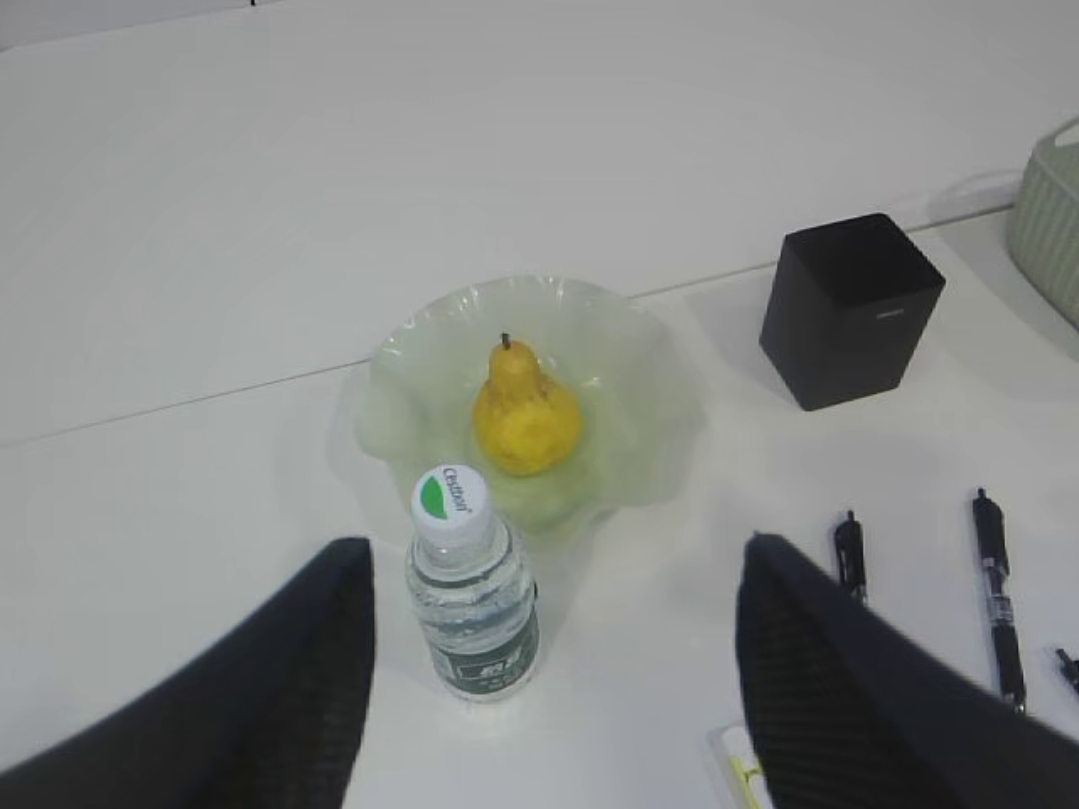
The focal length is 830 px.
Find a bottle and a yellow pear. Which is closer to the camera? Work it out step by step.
Bottle: pixel (469, 580), depth ≈ 35.7 cm
Yellow pear: pixel (526, 417), depth ≈ 51.0 cm
Depths: 35.7 < 51.0
Closer: bottle
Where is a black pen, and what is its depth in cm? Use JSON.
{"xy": [987, 514], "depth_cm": 51.2}
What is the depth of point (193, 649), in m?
0.49
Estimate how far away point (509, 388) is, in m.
0.51
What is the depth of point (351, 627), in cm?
10.6
